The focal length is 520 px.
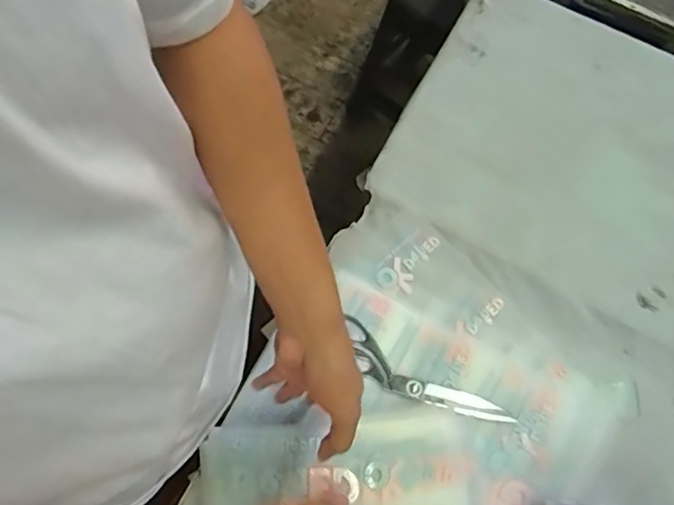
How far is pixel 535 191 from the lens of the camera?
680 mm

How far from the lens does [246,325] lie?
0.582m

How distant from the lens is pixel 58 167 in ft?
0.690

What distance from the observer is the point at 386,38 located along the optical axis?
135.3cm

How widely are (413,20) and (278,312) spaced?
1033 mm

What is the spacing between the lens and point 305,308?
39.6 centimetres

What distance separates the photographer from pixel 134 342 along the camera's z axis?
0.286m

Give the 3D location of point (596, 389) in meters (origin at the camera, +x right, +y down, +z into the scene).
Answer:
(0.288, 0.152, 0.601)

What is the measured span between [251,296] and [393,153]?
0.261 m

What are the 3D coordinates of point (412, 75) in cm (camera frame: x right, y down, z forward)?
(25.0, -59.8, 176.2)

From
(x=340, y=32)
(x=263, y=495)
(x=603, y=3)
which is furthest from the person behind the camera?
(x=340, y=32)

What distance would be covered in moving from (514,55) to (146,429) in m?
0.670

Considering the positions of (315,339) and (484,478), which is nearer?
(315,339)

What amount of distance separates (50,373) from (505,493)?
1.576 feet

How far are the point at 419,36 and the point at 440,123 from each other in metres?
0.639

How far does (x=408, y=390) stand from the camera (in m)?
0.572

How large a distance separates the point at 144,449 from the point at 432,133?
0.513m

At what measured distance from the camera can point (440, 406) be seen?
1.870ft

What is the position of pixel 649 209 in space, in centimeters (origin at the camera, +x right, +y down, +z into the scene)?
(39.4, -5.5, 68.4)

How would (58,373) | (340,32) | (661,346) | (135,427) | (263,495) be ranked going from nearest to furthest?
(58,373)
(135,427)
(263,495)
(661,346)
(340,32)

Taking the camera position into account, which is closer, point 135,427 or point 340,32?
point 135,427

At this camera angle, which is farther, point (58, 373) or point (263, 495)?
point (263, 495)

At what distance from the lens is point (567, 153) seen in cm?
70.4
